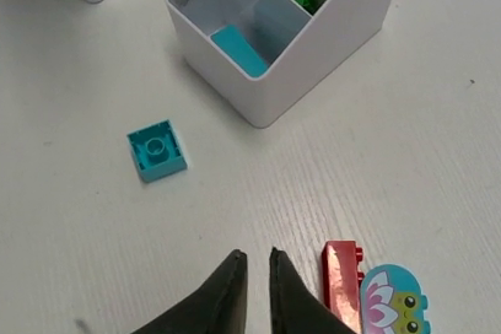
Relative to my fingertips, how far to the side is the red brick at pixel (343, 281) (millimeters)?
46mm right or so.
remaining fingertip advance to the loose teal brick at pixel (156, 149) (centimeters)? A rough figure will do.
About 17cm along the axis.
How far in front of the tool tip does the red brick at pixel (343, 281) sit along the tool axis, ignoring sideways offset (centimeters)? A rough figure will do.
Roughly 7cm.
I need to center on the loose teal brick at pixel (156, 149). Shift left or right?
Going by the photo, left.
